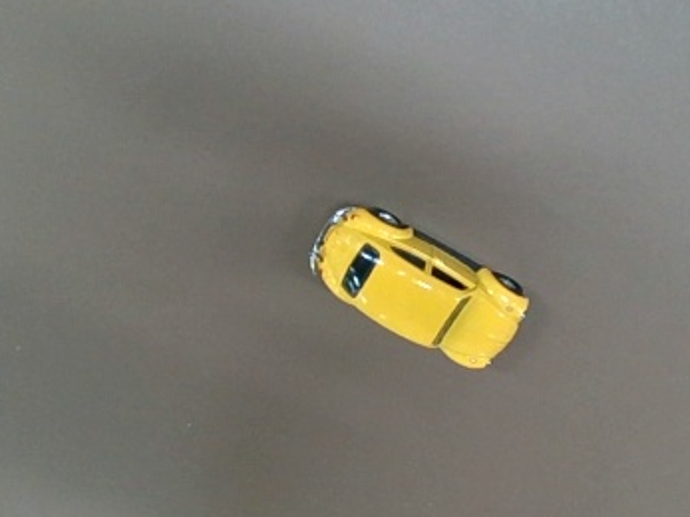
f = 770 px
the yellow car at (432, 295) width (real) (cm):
4.8
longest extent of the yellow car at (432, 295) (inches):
4.2
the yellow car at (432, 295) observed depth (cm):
35.7
